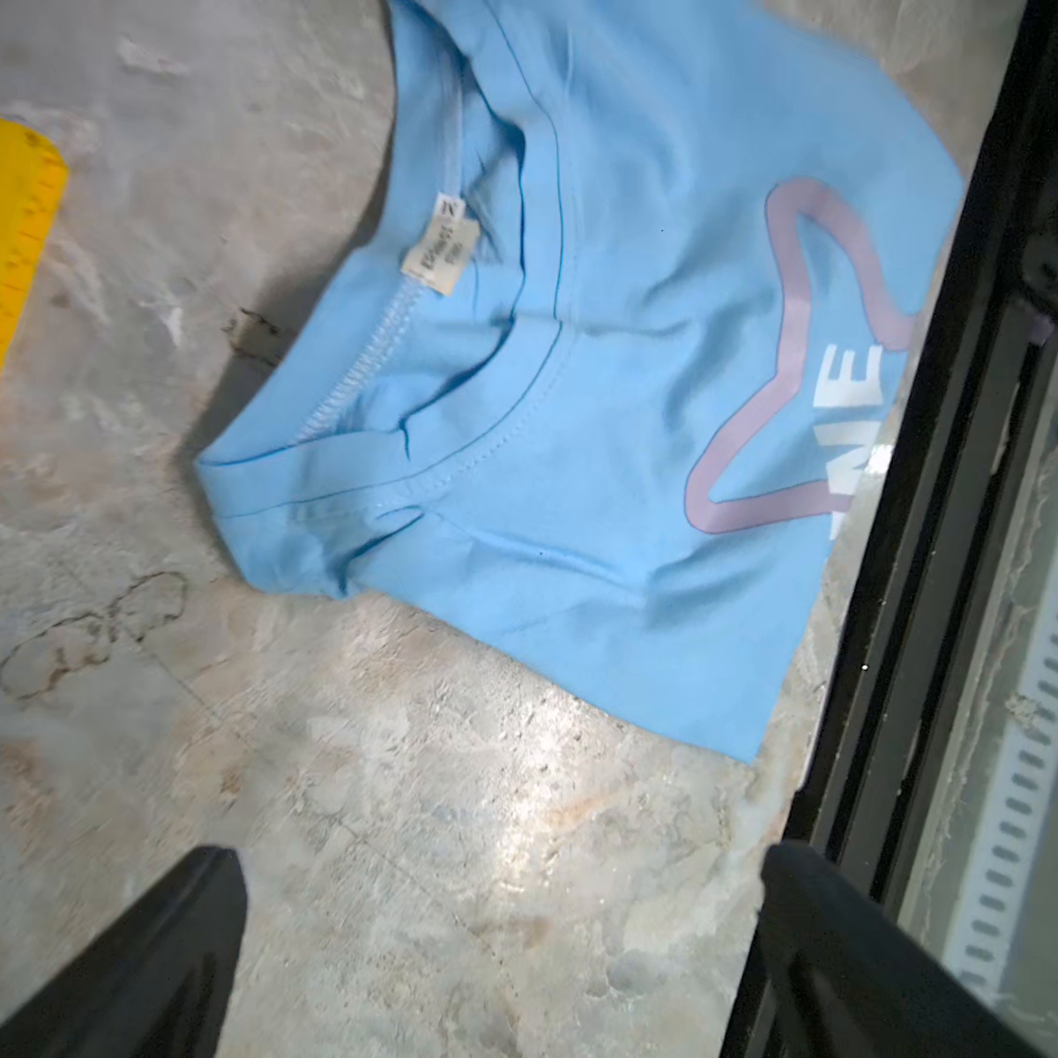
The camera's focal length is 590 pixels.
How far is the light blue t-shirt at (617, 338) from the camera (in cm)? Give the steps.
Physical span ≈ 22.2 cm
Endpoints: (369, 242), (874, 437)
Span in the image = √((874 − 369)² + (437 − 242)²) = 541 px
Depth = focal length × physical span / span in the image = 590 × 22.2 / 541 = 24.2 cm
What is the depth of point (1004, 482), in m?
0.28
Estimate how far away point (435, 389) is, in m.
0.21
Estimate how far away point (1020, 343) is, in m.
0.28
